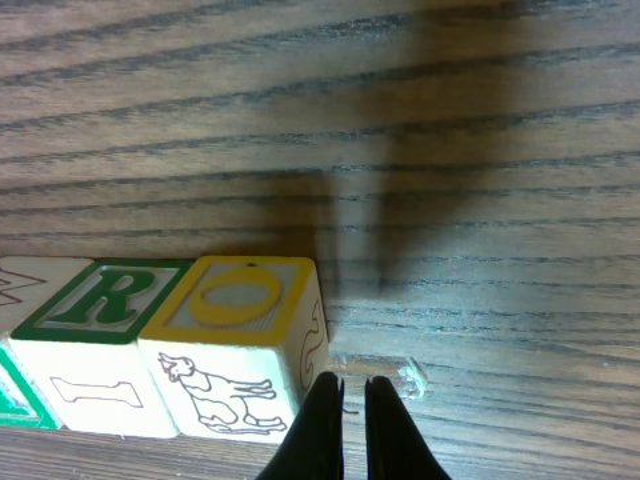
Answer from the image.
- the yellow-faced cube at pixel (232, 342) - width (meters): 0.042
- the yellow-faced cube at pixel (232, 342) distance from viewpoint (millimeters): 83
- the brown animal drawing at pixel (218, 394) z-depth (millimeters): 89
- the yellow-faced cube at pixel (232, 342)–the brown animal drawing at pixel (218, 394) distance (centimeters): 1.5
